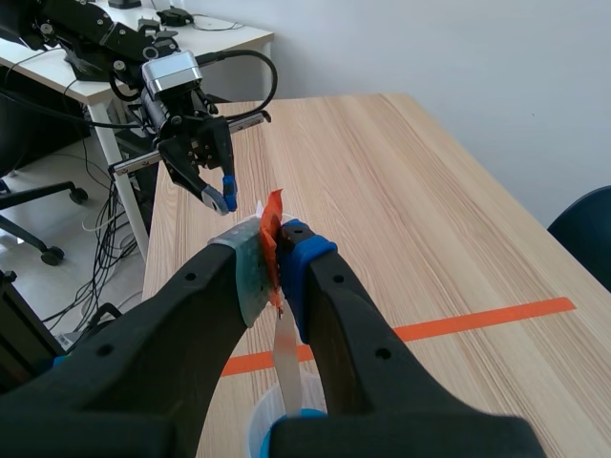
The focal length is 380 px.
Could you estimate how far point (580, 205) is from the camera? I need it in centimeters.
About 60.0 centimeters.
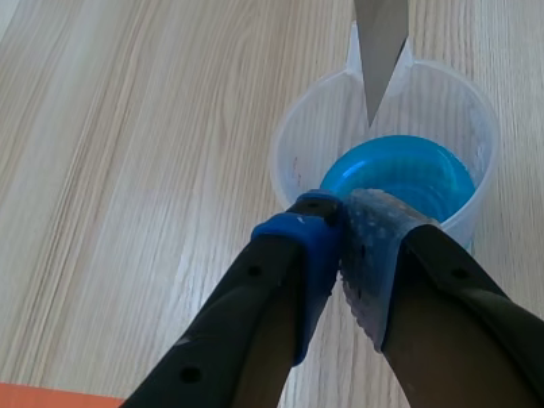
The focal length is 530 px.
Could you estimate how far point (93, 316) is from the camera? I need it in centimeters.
About 32.2 centimeters.
